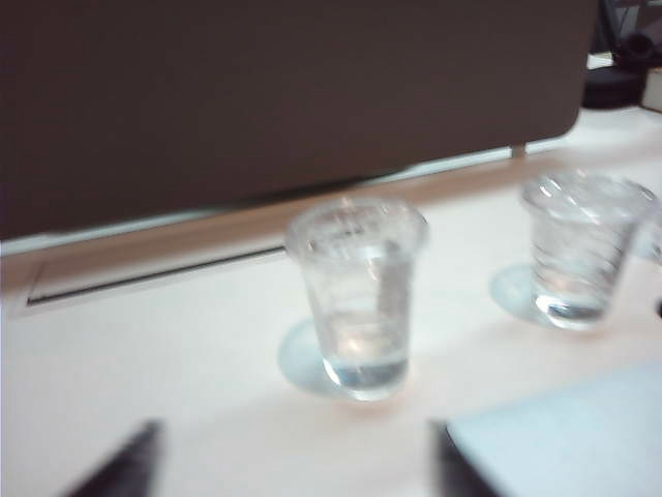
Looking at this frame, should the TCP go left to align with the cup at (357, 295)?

no

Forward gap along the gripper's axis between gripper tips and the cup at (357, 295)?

18.3 centimetres

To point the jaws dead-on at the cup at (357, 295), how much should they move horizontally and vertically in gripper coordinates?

1.9 centimetres to the right, then 9.1 centimetres down

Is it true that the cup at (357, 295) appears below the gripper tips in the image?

no

